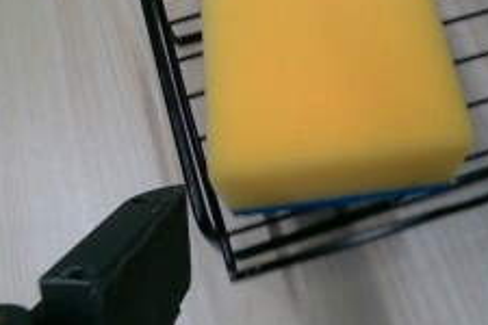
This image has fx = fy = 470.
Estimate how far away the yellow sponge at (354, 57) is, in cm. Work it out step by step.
Real span ≈ 6.9 cm
Endpoints: (204, 65), (447, 53)
Span in pixels = √((447 − 204)² + (65 − 53)²) = 243 px
Depth = focal length × real span ÷ span in pixels = 470 × 6.9 ÷ 243 = 13.3 cm
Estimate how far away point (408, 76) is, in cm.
12.9
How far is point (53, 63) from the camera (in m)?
0.22
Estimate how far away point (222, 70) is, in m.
0.13
